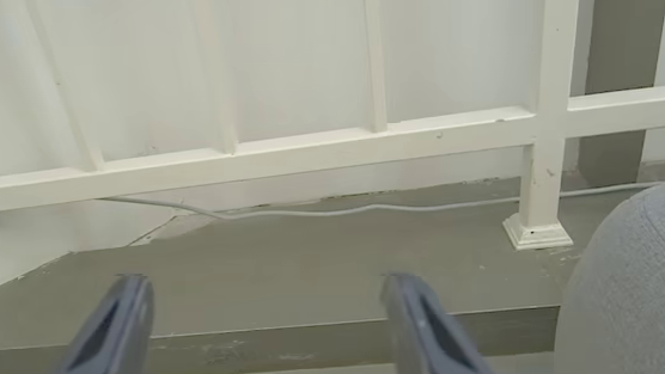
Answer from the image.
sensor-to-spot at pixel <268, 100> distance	99.6 centimeters
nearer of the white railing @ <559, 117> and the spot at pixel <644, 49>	the white railing @ <559, 117>
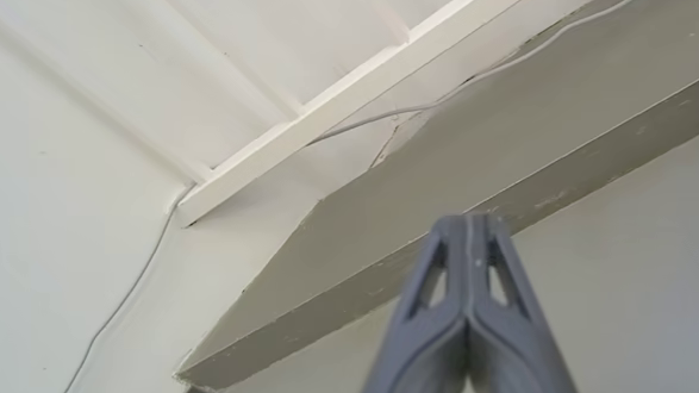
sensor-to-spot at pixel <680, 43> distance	66.0 centimeters
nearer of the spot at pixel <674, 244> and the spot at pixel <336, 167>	the spot at pixel <674, 244>
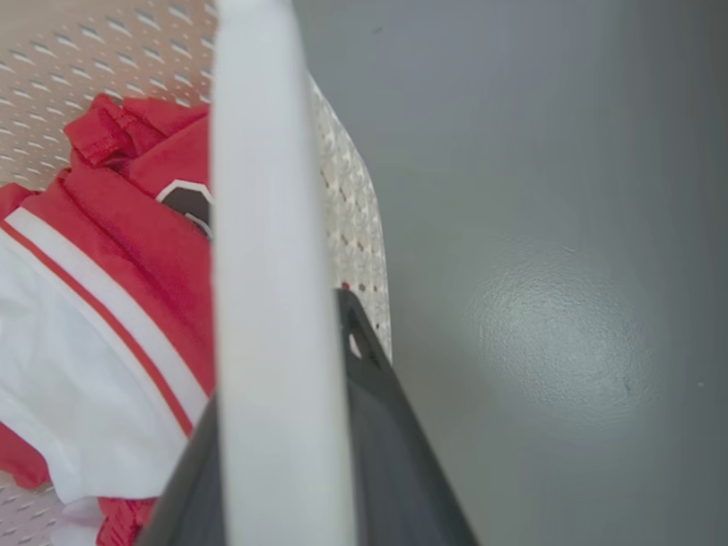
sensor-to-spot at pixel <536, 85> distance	27.2 centimeters
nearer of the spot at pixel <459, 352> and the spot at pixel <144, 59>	the spot at pixel <144, 59>
